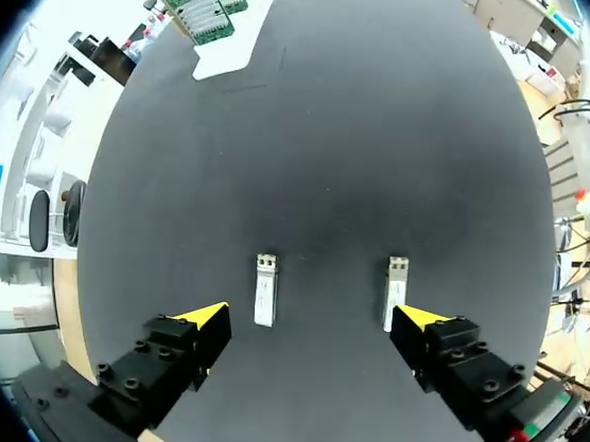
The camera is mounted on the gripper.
Compare pixel (217,56) with pixel (431,383): which one is closer to the camera? Reply in plain English.
Pixel (431,383) is closer.

Distance of pixel (161,237) from camera < 10 cm? Return a boolean.
false

If you measured from the camera, how much farther would pixel (323,48) be than pixel (326,197)? Reply in plain English.
Around 3.2 cm, I think.

What's the straight distance from pixel (475,144) over to pixel (208,239)? Reply in plain English.
Approximately 26.6 cm.

Estimate the camera's range to pixel (208,239). Reply in plain English.
It's roughly 18.6 cm from the lens.

